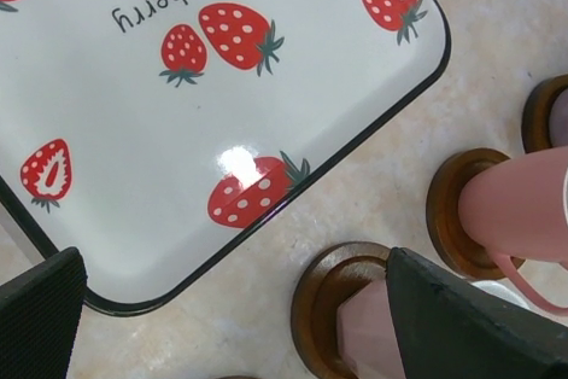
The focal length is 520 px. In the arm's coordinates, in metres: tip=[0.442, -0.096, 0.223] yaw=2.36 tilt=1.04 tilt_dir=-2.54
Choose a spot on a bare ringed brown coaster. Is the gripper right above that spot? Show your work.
Bare ringed brown coaster: at (462, 254)
Going straight down, the gripper lands at: (141, 266)
Offset right in the picture ≈ 0.255 m
Offset up in the picture ≈ 0.010 m
Picture right, in the arm's axes = (cos(yaw), sin(yaw)) = (cos(2.36), sin(2.36)) = (-0.710, 0.704)
Picture up, in the arm's axes = (-sin(yaw), cos(yaw)) = (-0.704, -0.710)
Move = offset right * picture right + offset up * picture up = 0.255 * (-0.710, 0.704) + 0.010 * (-0.704, -0.710) = (-0.188, 0.172) m
Target = tip + move = (0.442, -0.096) + (-0.188, 0.172) = (0.254, 0.076) m
Length of the move = sqrt((-0.188)^2 + 0.172^2) = 0.255 m
Lined up (within 0.02 m)? 0.255 >= 0.02, so no
